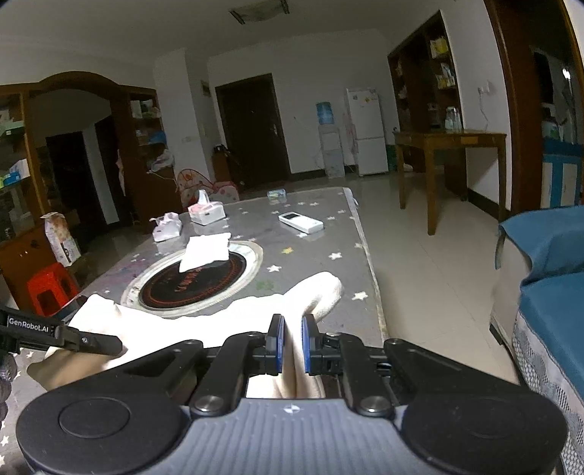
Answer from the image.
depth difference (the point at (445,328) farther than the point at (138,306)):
657mm.
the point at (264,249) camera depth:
599mm.
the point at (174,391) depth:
57mm.
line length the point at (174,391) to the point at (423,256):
1956mm.
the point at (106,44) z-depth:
2283mm.
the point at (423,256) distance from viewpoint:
1778mm.
